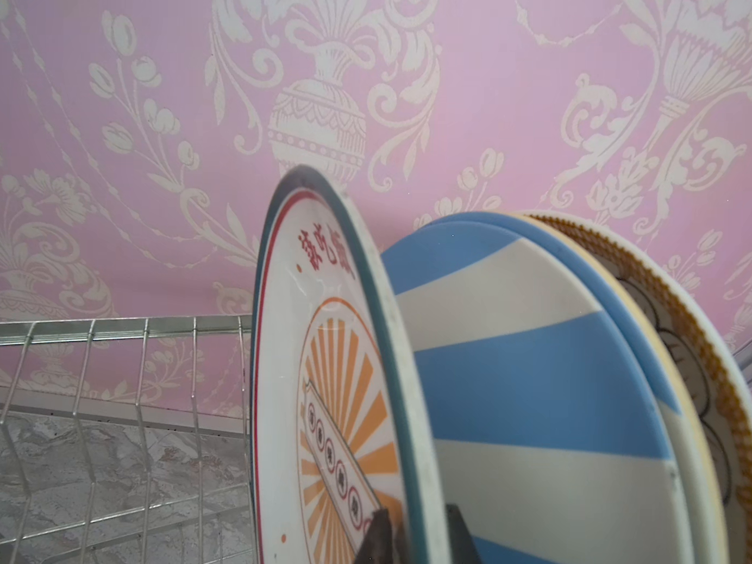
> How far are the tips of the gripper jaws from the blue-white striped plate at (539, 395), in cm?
~5.1cm
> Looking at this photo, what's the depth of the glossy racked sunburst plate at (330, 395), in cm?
~15.3cm
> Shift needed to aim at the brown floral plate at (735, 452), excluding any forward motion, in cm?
8.3cm to the right; 1.7cm up
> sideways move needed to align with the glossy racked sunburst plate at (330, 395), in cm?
3.5cm to the left
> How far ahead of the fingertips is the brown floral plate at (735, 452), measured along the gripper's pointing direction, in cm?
~0.8cm
